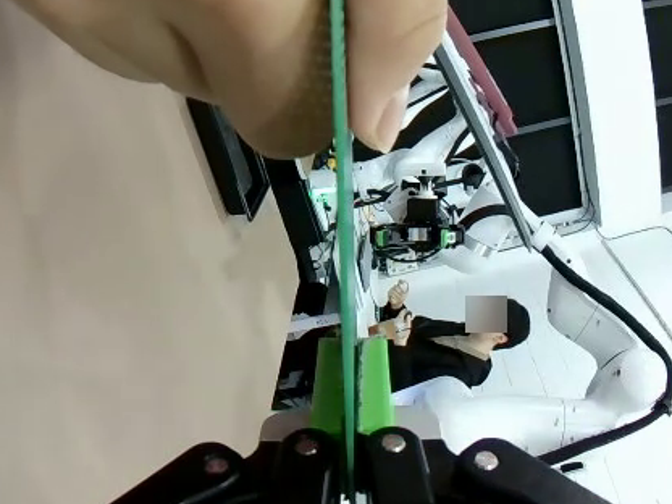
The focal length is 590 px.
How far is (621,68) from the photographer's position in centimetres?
415.4

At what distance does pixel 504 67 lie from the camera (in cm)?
446.3

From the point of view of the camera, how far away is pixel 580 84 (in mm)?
4287

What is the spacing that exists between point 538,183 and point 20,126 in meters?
5.035

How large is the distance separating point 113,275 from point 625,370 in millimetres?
801

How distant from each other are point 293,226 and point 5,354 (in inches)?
64.96

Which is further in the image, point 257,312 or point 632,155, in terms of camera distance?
point 632,155

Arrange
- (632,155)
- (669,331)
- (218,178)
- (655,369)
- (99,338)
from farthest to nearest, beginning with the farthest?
(632,155) → (669,331) → (655,369) → (218,178) → (99,338)

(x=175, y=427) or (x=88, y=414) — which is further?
(x=175, y=427)

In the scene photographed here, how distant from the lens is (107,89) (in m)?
0.480

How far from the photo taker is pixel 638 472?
2.692m

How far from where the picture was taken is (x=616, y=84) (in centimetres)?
421.7

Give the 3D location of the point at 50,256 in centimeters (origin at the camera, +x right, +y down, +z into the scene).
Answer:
(-19.0, 0.5, 36.1)

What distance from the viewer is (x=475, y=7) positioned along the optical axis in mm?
4250

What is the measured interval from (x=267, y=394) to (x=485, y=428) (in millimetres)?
377

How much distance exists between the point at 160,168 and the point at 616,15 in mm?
4486

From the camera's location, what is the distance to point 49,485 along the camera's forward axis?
301 millimetres

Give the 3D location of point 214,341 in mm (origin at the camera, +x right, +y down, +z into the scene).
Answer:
(-127, 94, 600)

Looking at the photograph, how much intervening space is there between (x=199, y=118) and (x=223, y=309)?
0.229 meters

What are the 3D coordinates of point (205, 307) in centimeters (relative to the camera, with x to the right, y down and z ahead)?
(-13.6, 5.9, 60.1)

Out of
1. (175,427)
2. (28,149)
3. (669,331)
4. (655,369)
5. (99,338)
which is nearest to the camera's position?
(28,149)

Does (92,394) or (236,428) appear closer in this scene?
(92,394)

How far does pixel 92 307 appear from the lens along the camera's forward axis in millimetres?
399
